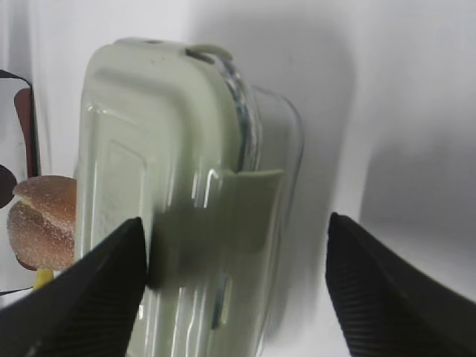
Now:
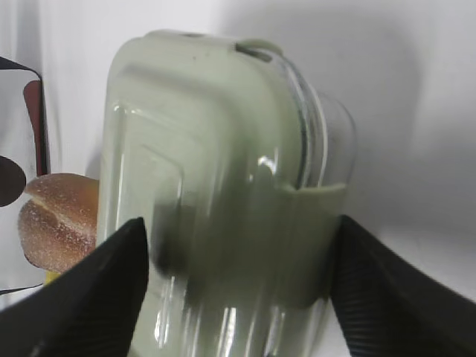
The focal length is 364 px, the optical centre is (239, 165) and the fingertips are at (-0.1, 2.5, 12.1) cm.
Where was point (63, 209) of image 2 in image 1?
[49, 207]
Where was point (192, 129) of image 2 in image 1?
[150, 125]
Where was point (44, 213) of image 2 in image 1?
[31, 212]
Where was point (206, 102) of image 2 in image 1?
[161, 100]
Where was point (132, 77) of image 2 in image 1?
[103, 81]
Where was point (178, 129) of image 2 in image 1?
[140, 125]
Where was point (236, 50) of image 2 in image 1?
[186, 55]
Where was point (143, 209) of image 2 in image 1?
[114, 200]
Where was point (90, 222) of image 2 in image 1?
[74, 219]
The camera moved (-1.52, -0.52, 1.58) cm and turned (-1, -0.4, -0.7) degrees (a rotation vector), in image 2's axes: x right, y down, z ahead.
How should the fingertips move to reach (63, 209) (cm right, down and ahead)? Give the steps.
Same point in image 1: (49, 207)
Lens distortion: small
With the camera's turn undone = (49, 207) rotated by (1, 0.4, 0.7) degrees = (52, 198)
Shift in x = 52 - 63 = -11 px
Pixels from centre = 52 - 239 = -187 px
Depth = (focal length · move right - pixels from centre · move ahead) / shift = (364 · (-1.52) - (-187) · 1.58) / (-11) = (-553.28 - (-295.46)) / (-11) = -257.82 / (-11) = 23.4 cm
Right of the camera = (x - centre x) · depth / focal length = (63 - 239) · 23.4 / 364 = -11.3 cm
Down from the camera = (y - centre y) · depth / focal length = (209 - 165) · 23.4 / 364 = 2.8 cm
From the fingertips = (right, down, depth) - fingertips = (-11.3, 2.8, 23.4) - (-0.1, 2.5, 12.1) = (-11.2, 0.3, 11.3) cm
Between the fingers? no
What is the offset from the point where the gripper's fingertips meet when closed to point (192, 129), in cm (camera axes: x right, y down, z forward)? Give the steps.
Same point in image 1: (150, 125)
Lens distortion: small
With the camera's turn undone = (150, 125) rotated by (1, 0.4, 0.7) degrees = (153, 118)
Shift in x = 153 - 192 = -39 px
Pixels from centre = 153 - 239 = -86 px
Depth = (focal length · move right - pixels from centre · move ahead) / shift = (364 · (-1.52) - (-86) · 1.58) / (-39) = (-553.28 - (-135.88)) / (-39) = -417.4 / (-39) = 10.7 cm
Right of the camera = (x - centre x) · depth / focal length = (192 - 239) · 10.7 / 364 = -1.4 cm
Down from the camera = (y - centre y) · depth / focal length = (129 - 165) · 10.7 / 364 = -1.1 cm
From the fingertips = (right, down, depth) - fingertips = (-1.4, -1.1, 10.7) - (-0.1, 2.5, 12.1) = (-1.3, -3.6, -1.4) cm
Between the fingers? no
